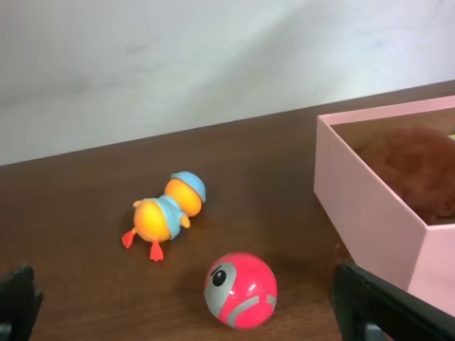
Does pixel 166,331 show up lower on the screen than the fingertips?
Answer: yes
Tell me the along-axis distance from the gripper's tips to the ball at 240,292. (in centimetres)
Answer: 9.2 centimetres
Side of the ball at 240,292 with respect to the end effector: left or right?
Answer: right
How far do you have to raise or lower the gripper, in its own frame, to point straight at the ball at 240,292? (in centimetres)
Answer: down 10.6 centimetres
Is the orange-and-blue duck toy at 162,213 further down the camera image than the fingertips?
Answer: no
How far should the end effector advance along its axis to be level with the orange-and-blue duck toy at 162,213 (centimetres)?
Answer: 21.0 centimetres
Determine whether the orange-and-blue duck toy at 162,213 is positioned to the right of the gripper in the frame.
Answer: no
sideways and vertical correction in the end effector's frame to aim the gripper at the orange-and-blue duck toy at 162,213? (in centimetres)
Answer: left 2.8 centimetres and down 11.7 centimetres
